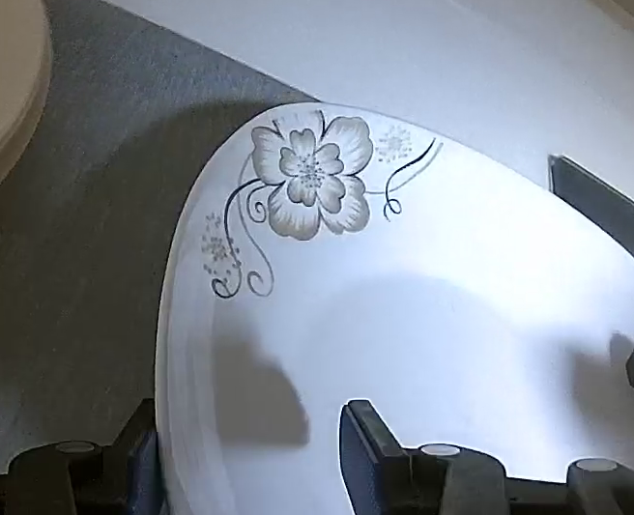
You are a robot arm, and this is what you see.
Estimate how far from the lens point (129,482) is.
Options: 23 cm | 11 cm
11 cm

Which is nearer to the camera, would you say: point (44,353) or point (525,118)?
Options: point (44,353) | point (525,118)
point (44,353)

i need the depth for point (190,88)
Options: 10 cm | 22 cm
22 cm

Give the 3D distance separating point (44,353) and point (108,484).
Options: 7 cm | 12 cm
7 cm

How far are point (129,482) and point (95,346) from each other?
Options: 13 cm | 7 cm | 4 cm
7 cm

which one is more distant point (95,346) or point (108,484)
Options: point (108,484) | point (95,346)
point (95,346)

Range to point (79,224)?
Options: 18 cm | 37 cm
18 cm

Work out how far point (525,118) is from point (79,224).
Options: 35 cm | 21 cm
21 cm

